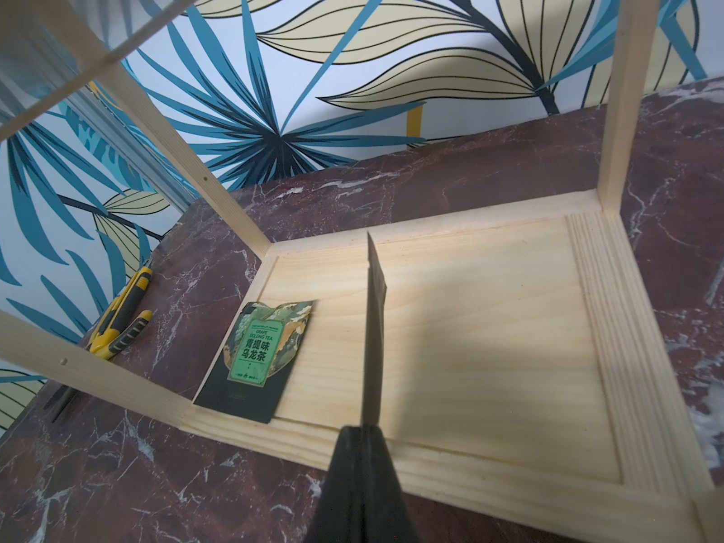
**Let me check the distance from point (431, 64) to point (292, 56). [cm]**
17.0 cm

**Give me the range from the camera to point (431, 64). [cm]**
33.3 cm

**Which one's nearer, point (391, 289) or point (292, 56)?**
Point (391, 289)

